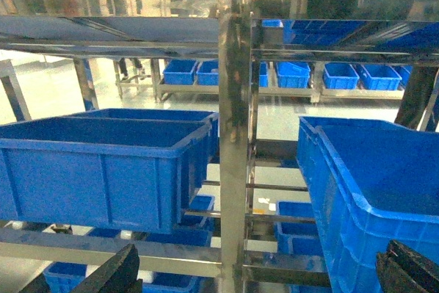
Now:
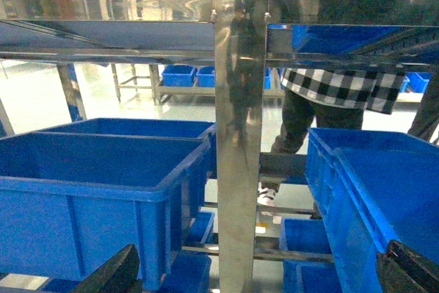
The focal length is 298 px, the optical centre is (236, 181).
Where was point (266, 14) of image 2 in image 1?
[251, 12]
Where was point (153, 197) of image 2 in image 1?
[169, 154]
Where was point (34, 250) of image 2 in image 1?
[71, 203]
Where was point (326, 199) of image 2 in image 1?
[310, 172]
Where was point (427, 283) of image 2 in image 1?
on the gripper
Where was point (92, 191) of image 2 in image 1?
[122, 149]
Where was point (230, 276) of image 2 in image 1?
[229, 208]
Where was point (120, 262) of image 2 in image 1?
on the gripper
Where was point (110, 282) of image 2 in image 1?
on the gripper
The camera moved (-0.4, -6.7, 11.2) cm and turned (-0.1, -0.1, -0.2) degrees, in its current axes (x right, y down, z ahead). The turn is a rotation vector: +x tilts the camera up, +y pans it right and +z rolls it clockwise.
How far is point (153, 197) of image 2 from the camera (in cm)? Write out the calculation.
In image 1: (169, 154)
Lens distortion: small
With the camera's turn undone = (169, 154) rotated by (0.1, 0.1, 0.2) degrees = (170, 153)
Parallax in y = 153 - 197 = -44 px
Pixels from centre = 153 - 181 = -28 px
Depth = (focal length × move down - pixels from centre × move ahead) / parallax = (298 × (-6.7) - (-28) × 11.2) / (-44) = (-1996.6 - (-313.6)) / (-44) = -1683 / (-44) = 38.2 cm
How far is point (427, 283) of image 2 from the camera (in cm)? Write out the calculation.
In image 1: it moves with the camera, so can't triangulate
Depth by eye ≈ 8.0 cm
